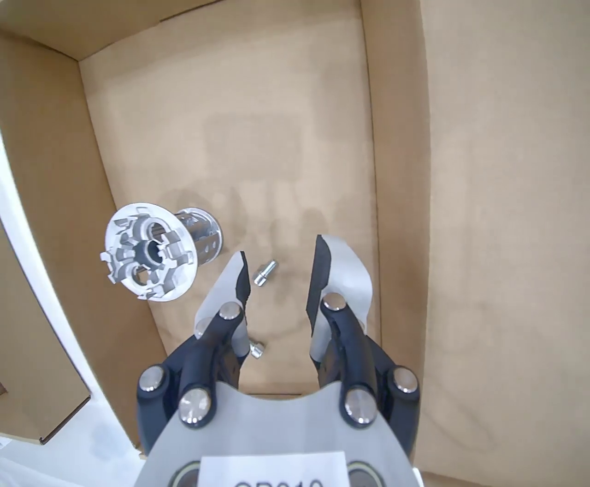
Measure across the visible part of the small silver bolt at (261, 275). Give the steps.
Actual size ≈ 2.2 cm
Endpoints: (256, 284), (272, 259)
Size in the image = sqrt((272 - 256)^2 + (284 - 259)^2) = 30 px
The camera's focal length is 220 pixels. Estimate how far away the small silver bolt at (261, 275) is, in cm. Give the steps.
Distance = focal length * actual size / size in the image = 220 * 2.2 / 30 = 16.1 cm
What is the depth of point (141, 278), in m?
0.132
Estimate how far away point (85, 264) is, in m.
0.149
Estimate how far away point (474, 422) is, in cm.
10.7
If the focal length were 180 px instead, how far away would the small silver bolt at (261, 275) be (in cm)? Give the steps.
Distance = focal length * actual size / size in the image = 180 * 2.2 / 30 = 13.2 cm
